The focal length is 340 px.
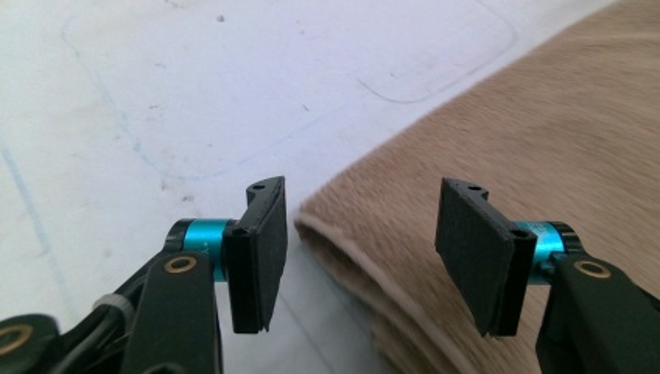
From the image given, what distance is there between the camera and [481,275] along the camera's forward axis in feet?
0.26

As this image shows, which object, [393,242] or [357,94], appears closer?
[393,242]

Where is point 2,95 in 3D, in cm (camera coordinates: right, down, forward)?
(-18.4, -5.1, 18.8)

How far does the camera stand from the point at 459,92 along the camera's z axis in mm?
220

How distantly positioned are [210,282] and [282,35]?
0.691 ft

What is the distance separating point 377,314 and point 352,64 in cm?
15.9

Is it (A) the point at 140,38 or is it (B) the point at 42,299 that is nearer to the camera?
(B) the point at 42,299

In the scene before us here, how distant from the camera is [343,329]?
141 millimetres

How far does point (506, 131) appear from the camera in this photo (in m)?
0.18

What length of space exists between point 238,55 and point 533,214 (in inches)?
7.64

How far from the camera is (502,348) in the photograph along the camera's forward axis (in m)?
0.10

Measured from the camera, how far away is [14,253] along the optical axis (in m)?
0.15

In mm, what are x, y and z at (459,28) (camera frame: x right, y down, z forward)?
(99, -121, 256)

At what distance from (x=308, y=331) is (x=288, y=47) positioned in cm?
17.9

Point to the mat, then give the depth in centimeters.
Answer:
(388, 204), 14.3 centimeters

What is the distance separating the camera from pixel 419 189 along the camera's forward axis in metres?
0.15

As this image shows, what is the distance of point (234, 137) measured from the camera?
0.19 m

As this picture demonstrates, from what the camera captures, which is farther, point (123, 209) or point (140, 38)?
point (140, 38)
